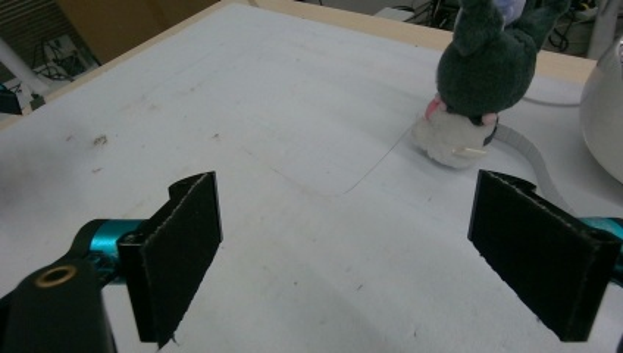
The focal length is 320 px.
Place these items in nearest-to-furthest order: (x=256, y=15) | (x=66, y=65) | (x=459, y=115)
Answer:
(x=459, y=115)
(x=256, y=15)
(x=66, y=65)

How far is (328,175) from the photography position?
279mm

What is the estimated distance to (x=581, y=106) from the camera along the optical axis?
0.689 ft

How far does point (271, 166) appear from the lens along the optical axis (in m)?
0.30

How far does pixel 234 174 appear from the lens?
0.986ft

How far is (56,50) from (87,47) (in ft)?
0.58

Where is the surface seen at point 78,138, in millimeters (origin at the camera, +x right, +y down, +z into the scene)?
(-289, -46, 394)

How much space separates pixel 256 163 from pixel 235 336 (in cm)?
15.2

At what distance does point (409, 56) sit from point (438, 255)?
256mm

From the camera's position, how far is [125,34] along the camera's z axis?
1620 mm

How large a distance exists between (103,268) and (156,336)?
0.02m

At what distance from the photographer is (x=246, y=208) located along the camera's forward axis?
0.27 metres

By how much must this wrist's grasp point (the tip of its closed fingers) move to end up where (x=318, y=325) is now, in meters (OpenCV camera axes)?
(-0.004, 0.087, 0.087)

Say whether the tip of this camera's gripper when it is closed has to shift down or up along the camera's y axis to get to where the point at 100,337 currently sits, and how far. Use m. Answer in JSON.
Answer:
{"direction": "down", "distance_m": 0.016}

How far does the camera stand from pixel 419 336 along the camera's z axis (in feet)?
0.61

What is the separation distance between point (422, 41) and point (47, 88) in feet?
6.71

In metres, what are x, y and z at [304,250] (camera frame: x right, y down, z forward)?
(-0.005, 0.055, 0.235)

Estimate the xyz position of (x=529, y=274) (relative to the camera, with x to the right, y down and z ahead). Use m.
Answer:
(0.054, 0.024, 0.078)

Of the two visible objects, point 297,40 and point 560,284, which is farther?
point 297,40

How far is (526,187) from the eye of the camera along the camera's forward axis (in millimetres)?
84

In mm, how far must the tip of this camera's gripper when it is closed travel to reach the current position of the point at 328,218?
140

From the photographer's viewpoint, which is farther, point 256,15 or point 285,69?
point 256,15

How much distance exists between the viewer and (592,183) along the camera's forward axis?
0.22 meters

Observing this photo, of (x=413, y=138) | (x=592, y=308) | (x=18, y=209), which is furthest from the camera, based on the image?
(x=18, y=209)

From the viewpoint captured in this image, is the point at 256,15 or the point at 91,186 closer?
the point at 91,186

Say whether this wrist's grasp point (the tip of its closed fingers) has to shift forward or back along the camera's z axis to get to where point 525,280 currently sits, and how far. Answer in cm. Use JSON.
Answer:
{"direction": "back", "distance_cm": 3.3}

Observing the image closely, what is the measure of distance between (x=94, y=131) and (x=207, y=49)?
0.20 meters
